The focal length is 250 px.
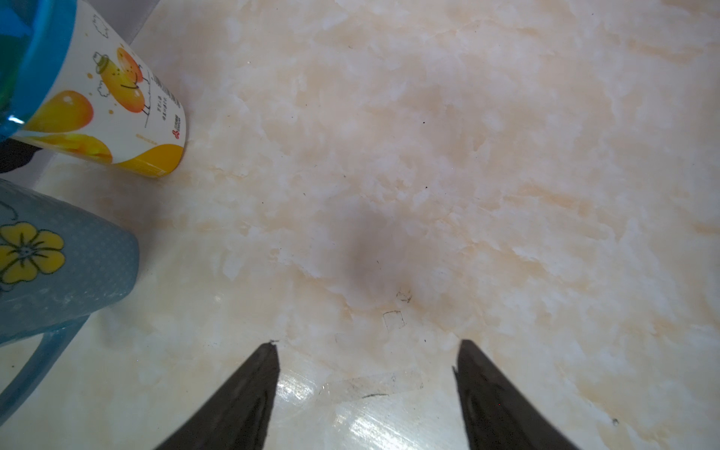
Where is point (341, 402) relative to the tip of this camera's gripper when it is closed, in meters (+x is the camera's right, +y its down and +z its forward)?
(-0.013, 0.058, 0.062)

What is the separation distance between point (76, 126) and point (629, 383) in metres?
0.333

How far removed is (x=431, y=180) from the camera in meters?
0.183

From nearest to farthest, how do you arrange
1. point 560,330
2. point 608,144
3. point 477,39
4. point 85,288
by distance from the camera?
1. point 85,288
2. point 560,330
3. point 608,144
4. point 477,39

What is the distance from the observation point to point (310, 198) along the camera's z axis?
0.184m

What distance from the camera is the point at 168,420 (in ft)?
0.520

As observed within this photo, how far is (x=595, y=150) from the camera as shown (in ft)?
0.602

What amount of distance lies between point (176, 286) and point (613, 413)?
0.289 m

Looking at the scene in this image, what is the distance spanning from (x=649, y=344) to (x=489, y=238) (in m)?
0.112

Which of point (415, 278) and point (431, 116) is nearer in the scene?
point (415, 278)

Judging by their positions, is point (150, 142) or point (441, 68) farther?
point (441, 68)

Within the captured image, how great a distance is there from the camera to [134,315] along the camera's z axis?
172 millimetres

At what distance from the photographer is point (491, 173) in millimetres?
183

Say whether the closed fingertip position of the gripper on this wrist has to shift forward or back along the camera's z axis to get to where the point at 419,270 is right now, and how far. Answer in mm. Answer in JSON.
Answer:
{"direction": "forward", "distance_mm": 76}

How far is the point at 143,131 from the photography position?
15.5 cm

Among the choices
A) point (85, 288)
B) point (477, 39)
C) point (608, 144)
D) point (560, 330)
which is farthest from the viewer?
point (477, 39)

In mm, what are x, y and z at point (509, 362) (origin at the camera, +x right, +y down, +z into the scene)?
(93, 85, 158)

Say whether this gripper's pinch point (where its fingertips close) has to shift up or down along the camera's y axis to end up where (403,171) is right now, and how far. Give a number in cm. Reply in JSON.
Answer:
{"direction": "up", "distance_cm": 8.2}

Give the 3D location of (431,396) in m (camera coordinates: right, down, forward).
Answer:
(0.043, 0.104, 0.156)

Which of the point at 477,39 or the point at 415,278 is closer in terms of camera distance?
the point at 415,278

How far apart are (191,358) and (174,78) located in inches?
8.04

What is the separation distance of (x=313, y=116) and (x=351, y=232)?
0.091 metres

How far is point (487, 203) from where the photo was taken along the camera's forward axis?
179 mm

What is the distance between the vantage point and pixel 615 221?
173 millimetres

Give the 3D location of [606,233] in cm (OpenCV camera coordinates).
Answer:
(16.7, 1.0, 17.2)

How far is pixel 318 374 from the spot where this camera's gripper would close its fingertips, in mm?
83

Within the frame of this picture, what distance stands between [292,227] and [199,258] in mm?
69
